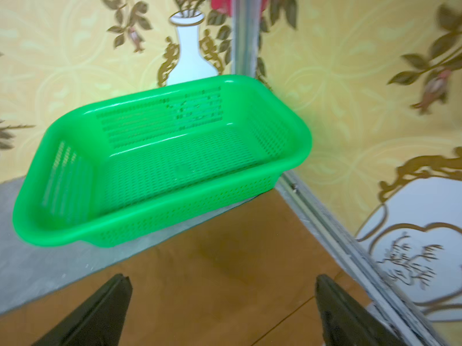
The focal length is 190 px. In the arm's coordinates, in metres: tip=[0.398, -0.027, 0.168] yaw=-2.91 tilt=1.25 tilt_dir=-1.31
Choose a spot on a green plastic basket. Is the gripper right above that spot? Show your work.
Green plastic basket: pixel (146, 159)
Where the gripper would land: (226, 339)
Gap right in the picture: about -0.156 m
Gap up in the picture: about 0.271 m
Picture right, in the arm's axes = (cos(yaw), sin(yaw)) = (cos(-2.91), sin(-2.91)) = (-0.973, -0.230)
Picture up, in the arm's axes = (-sin(yaw), cos(yaw)) = (0.230, -0.973)
Move = gap right * picture right + gap up * picture up = -0.156 * (-0.973, -0.230) + 0.271 * (0.230, -0.973) = (0.214, -0.228) m
Goal = tip + move = (0.398, -0.027) + (0.214, -0.228) = (0.612, -0.255) m
Distance to move = sqrt(0.214^2 + (-0.228)^2) = 0.313 m
Lined up (within 0.02 m)? 0.313 >= 0.02, so no
